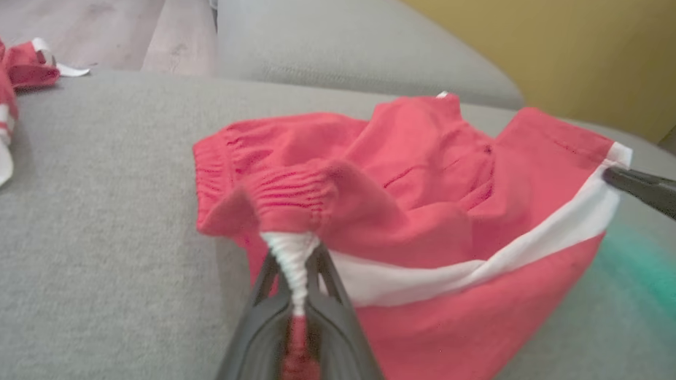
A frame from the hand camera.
Tell me the distance from the viewpoint to the spot at pixel (494, 276). [inches]

~6.9 inches.

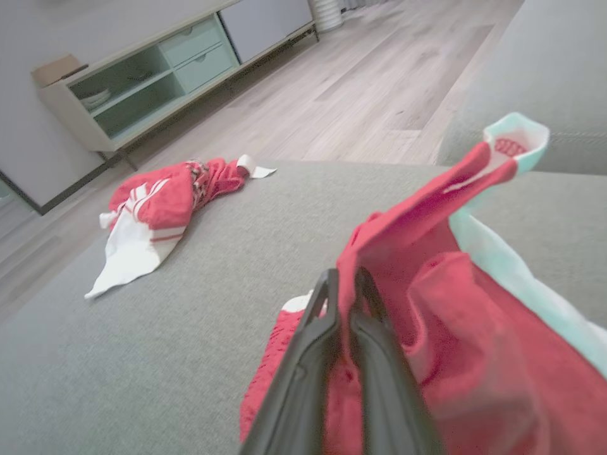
Tell me the distance from the viewpoint to the spot at pixel (203, 287). [inches]

~11.9 inches.

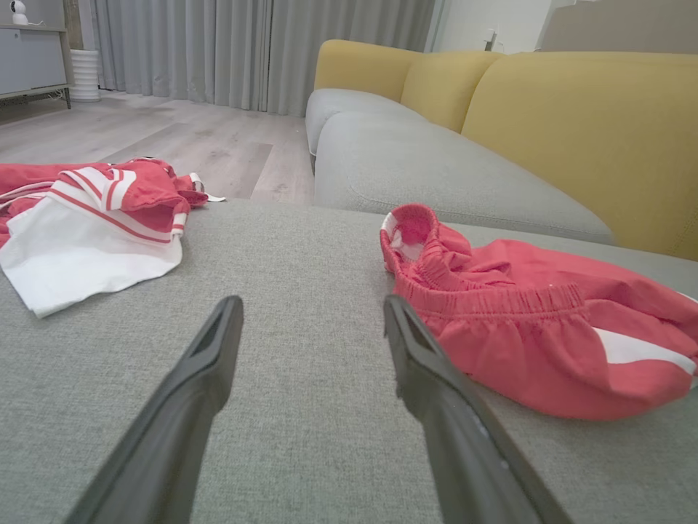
Tell me the distance from the viewpoint to the spot at pixel (120, 39). [inches]

~120.3 inches.

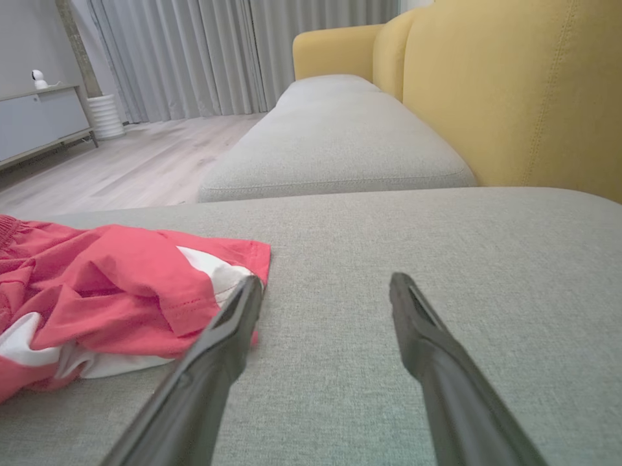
Tell me the distance from the viewpoint to the spot at pixel (560, 244). [inches]

~10.8 inches.

